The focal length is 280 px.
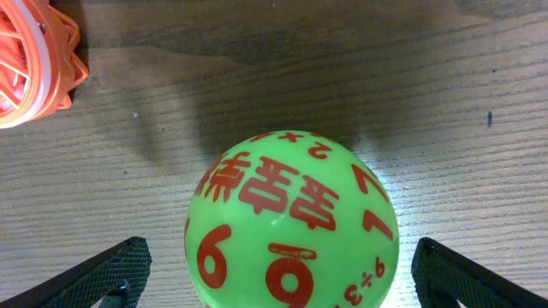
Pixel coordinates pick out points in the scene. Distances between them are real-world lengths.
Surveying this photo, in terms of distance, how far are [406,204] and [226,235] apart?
9.2 centimetres

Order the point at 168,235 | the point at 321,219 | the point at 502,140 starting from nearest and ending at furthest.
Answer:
the point at 321,219, the point at 502,140, the point at 168,235

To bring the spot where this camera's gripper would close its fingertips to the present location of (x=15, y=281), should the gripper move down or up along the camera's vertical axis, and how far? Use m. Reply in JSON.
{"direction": "down", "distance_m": 0.036}

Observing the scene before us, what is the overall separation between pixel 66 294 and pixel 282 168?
57mm

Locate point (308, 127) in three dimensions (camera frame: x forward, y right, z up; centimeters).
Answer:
(11.4, 1.3, 1.1)

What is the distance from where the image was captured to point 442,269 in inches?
3.27

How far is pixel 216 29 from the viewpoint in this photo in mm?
102

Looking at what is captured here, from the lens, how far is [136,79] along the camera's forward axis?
0.110m

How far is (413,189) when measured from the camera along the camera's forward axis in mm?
121

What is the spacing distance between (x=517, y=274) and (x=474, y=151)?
7.2 centimetres

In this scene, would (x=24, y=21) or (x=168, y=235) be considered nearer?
(x=24, y=21)

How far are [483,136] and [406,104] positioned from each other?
0.115 ft

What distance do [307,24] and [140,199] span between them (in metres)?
0.105

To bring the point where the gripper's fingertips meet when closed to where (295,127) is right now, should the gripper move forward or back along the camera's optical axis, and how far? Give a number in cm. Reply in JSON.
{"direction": "forward", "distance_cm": 1.9}

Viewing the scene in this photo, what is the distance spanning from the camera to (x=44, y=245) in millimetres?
142

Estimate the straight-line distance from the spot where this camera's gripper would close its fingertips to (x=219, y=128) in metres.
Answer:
0.054

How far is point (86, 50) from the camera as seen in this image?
107 mm

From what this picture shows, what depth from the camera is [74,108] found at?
0.378ft

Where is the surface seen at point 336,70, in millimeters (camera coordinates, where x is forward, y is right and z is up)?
(105, 23, 32)

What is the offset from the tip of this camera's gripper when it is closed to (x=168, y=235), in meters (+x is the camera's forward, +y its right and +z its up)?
(0.041, -0.052, -0.006)

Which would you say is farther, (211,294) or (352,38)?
(352,38)

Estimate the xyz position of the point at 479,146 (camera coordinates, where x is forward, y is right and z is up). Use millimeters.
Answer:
(113, 84, 3)

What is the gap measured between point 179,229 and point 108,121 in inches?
2.30

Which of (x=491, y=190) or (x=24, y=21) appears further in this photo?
(x=491, y=190)

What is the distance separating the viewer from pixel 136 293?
89 millimetres

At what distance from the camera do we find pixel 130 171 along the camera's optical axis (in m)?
0.124

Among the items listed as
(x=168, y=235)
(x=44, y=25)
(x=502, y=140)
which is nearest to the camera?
(x=44, y=25)
